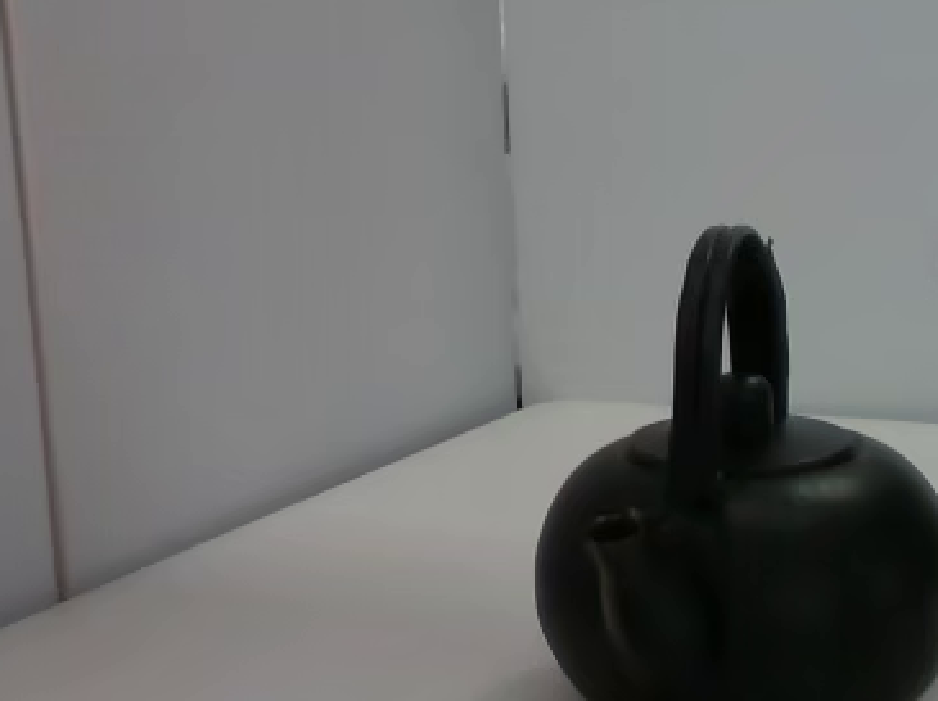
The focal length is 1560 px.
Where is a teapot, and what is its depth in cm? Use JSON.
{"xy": [749, 566], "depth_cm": 44.0}
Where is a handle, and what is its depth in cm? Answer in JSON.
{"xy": [733, 278], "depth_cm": 49.0}
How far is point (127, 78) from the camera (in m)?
0.672
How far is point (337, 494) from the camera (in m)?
0.800
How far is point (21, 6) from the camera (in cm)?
62.1
